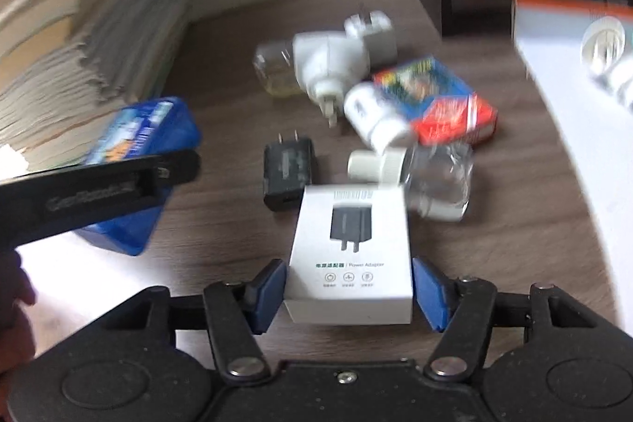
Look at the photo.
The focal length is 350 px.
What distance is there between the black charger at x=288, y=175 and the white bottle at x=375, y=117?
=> 6.8 centimeters
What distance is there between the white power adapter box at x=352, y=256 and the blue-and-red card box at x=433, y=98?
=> 15.5 centimeters
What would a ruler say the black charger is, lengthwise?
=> 4.9 centimeters
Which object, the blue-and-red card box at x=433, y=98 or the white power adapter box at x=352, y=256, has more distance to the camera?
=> The blue-and-red card box
